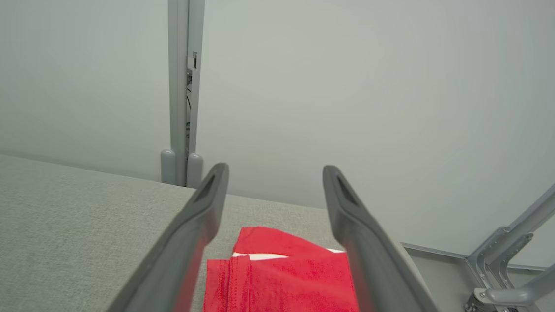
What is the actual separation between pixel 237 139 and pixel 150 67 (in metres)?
0.255

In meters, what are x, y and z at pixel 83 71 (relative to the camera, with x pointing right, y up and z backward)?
(-0.436, 0.189, -0.528)

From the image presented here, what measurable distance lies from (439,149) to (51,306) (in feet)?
2.514

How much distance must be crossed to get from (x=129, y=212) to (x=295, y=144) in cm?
41.1

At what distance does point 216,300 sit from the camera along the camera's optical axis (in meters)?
0.201

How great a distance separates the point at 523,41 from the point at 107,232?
81.0cm

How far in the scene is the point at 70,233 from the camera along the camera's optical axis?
264 millimetres

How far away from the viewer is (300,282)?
0.215 metres

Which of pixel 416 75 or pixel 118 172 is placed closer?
pixel 416 75

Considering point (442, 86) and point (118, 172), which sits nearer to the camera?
point (442, 86)

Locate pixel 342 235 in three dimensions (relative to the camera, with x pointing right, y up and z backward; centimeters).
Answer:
(2.2, -2.7, -8.1)

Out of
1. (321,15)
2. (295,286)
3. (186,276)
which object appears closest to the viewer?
(186,276)

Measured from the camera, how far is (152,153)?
0.644m

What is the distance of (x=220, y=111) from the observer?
58.6 cm

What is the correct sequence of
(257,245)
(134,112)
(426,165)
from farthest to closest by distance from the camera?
(426,165)
(134,112)
(257,245)

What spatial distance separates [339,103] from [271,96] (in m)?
0.161

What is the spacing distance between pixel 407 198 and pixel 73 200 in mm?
770

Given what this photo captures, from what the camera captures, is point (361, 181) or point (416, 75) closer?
point (416, 75)

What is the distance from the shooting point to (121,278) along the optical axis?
0.237 meters

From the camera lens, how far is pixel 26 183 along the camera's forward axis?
312 millimetres

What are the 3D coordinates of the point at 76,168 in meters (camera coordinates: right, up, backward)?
(-0.323, -0.020, -0.377)

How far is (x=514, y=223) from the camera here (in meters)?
0.734

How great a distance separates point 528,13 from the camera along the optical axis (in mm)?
446
